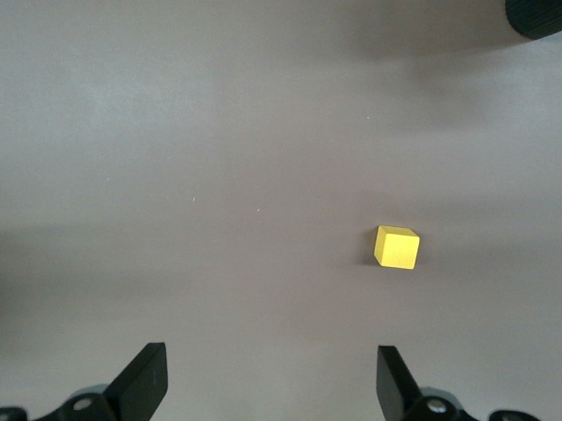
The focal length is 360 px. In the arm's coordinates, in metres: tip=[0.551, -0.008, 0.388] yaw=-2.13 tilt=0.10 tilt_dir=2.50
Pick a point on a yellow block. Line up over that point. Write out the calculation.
Yellow block: pixel (396, 245)
Where the gripper would land: (291, 208)
Error right in the image ≈ 0.150 m
Error up in the image ≈ -0.048 m
Image right, in the arm's axes = (cos(yaw), sin(yaw)) = (cos(-2.13), sin(-2.13)) = (-0.531, -0.848)
Image up, in the arm's axes = (-sin(yaw), cos(yaw)) = (0.848, -0.531)
Move = error right * image right + error up * image up = 0.150 * (-0.531, -0.848) + (-0.048) * (0.848, -0.531) = (-0.120, -0.102) m
Target = tip + move = (0.551, -0.008) + (-0.120, -0.102) = (0.431, -0.110) m
Length of the move = sqrt((-0.120)^2 + (-0.102)^2) = 0.157 m
Already lined up (within 0.02 m)? 0.157 >= 0.02, so no
